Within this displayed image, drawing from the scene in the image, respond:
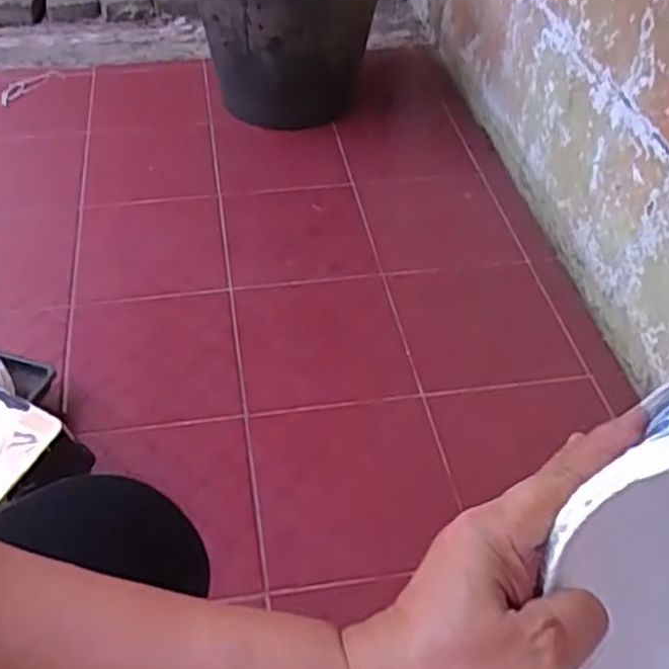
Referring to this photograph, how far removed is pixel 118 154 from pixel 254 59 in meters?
0.265

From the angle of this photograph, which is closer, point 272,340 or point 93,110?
point 272,340

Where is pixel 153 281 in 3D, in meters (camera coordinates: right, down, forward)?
(-0.235, -0.068, 0.988)

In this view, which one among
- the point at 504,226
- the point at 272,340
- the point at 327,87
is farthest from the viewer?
the point at 327,87

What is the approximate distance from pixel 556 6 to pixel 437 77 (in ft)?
1.170

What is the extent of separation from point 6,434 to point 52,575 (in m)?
0.427

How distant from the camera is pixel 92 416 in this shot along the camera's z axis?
2.785 feet

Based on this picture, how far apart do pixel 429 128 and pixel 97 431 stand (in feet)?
2.328

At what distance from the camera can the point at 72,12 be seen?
58.50 inches

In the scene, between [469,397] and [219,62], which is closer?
[469,397]

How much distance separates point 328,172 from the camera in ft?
3.784

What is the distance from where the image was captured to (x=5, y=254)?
1.043 m

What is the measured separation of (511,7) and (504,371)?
0.557 metres

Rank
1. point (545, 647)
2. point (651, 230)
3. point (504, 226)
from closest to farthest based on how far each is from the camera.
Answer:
point (545, 647)
point (651, 230)
point (504, 226)

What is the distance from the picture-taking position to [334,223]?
3.618 feet

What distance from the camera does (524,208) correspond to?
44.23 inches

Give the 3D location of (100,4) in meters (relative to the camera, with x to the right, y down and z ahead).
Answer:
(-0.459, -0.647, 1.452)

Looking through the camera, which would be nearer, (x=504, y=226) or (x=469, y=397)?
(x=469, y=397)

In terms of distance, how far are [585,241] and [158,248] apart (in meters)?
0.555

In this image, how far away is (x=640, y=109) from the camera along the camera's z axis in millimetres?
840

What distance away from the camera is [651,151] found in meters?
0.826

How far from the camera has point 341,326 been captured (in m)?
0.968

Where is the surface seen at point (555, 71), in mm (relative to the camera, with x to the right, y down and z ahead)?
(289, -345, 1006)
